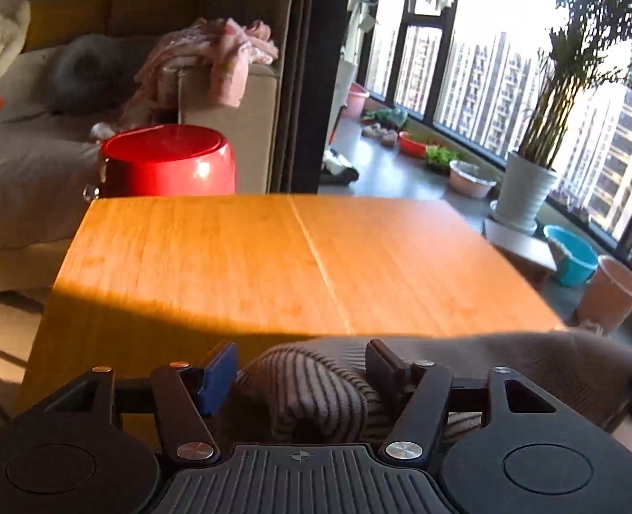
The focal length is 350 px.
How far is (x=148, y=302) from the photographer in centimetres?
27.6

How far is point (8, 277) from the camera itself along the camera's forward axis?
2.400 ft

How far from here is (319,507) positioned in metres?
0.048

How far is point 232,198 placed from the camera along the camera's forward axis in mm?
445

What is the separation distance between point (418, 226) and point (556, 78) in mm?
1695

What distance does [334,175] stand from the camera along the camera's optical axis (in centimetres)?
182.1

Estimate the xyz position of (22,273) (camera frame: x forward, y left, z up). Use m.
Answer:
(0.741, 0.818, -0.041)

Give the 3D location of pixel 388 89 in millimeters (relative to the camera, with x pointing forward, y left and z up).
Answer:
(3303, -753, 1701)

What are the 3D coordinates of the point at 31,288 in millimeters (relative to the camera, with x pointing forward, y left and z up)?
(785, 824, -89)

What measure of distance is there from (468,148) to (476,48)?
2.679 ft

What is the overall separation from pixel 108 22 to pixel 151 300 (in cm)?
138.9

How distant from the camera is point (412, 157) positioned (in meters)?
2.552

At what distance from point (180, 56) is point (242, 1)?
2.183 feet

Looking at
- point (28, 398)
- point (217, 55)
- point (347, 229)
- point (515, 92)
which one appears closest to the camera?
point (28, 398)

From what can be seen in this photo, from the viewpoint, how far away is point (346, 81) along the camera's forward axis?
162.2 centimetres

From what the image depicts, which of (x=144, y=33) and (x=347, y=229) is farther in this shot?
(x=144, y=33)

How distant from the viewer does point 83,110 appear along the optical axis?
0.966m

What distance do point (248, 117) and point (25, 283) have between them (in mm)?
780

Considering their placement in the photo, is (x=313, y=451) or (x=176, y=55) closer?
(x=313, y=451)

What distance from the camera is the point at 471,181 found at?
2015mm

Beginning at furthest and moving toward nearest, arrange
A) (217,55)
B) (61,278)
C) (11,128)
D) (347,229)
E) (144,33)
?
(144,33) → (11,128) → (217,55) → (347,229) → (61,278)

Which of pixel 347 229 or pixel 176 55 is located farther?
pixel 176 55

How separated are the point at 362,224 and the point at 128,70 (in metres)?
1.096
